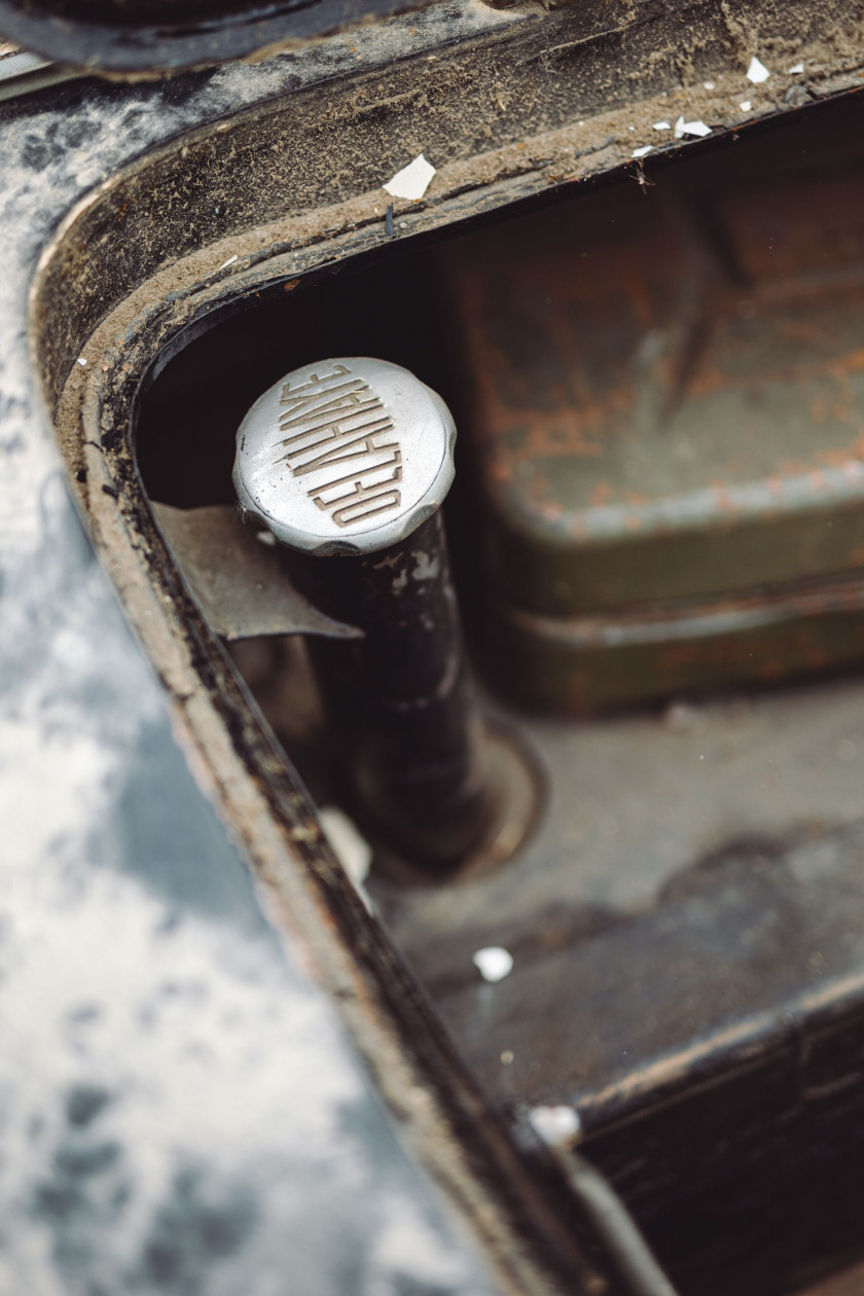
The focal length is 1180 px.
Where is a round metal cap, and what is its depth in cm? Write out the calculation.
Location: (344, 455)
Edge pixels: (235, 483), (455, 429)
Size in the image = sqrt((455 - 235)^2 + (483 - 429)^2) = 227 px
Real size ≈ 7.0 cm
Depth = focal length * real size / size in the image = 1180 * 7.0 / 227 = 36.4 cm
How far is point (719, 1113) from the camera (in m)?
0.445
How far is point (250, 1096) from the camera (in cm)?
24.8
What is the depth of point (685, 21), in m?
0.388
